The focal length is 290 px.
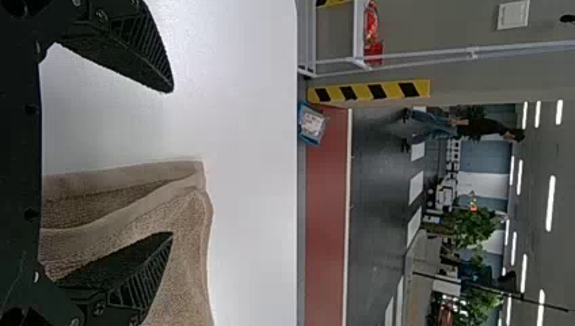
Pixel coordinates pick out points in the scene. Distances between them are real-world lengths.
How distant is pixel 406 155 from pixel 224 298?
5.737 meters

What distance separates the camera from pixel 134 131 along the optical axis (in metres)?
0.213

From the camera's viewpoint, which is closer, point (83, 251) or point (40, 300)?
point (40, 300)

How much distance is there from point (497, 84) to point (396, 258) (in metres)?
4.405

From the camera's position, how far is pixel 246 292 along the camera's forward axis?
334 mm

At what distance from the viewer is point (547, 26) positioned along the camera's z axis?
4.525 feet

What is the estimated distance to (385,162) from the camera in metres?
4.276

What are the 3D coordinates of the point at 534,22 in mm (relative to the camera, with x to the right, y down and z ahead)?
(1190, -670, 1401)

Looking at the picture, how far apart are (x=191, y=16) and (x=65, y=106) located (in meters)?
0.125

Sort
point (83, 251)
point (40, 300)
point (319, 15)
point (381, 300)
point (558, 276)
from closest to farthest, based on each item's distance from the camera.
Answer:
point (40, 300), point (83, 251), point (319, 15), point (381, 300), point (558, 276)

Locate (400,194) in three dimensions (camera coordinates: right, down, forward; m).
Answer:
(2.054, 0.602, 5.329)

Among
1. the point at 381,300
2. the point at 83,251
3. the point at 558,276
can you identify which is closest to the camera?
the point at 83,251

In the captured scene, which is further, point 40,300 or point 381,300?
point 381,300

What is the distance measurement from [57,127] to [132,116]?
4.6 cm

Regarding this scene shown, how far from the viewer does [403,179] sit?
5.504 m

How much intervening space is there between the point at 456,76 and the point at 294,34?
1550 mm

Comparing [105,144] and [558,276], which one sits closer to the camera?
[105,144]

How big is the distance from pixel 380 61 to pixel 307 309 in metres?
1.934

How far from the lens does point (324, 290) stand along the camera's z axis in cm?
266.8

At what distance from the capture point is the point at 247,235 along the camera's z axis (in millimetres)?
330

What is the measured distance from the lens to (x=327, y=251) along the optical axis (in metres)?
2.661

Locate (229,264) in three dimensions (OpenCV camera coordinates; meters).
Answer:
(-0.061, 0.108, 0.310)

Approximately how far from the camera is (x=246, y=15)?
301mm
